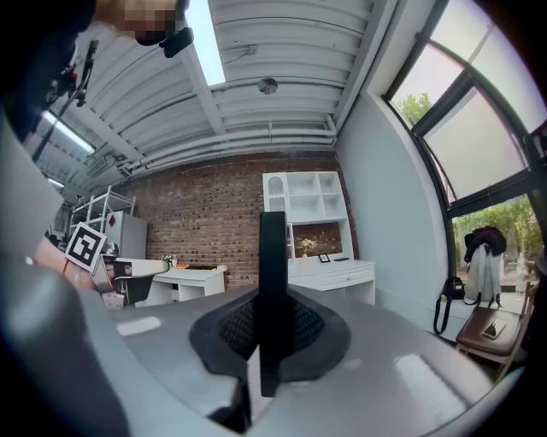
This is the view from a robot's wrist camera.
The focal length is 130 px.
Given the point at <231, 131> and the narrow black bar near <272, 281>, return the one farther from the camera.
the point at <231, 131>
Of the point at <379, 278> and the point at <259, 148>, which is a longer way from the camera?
the point at <259, 148>
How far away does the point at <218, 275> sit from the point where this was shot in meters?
1.33 m
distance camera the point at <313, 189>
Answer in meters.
1.69 m
